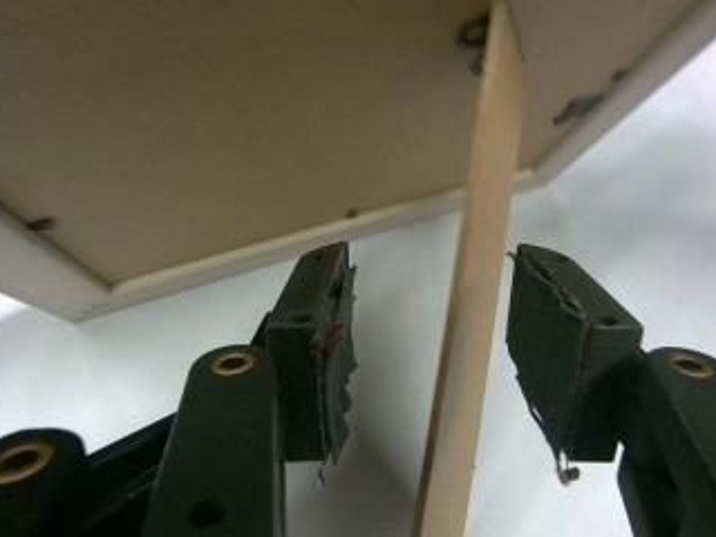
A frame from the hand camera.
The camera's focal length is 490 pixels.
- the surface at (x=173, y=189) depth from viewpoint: 6.0 inches
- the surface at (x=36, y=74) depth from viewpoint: 3.9 inches
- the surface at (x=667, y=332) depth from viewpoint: 8.5 inches
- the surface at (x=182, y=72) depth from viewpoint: 4.3 inches
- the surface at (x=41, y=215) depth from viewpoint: 5.6 inches
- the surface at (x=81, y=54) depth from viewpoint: 3.8 inches
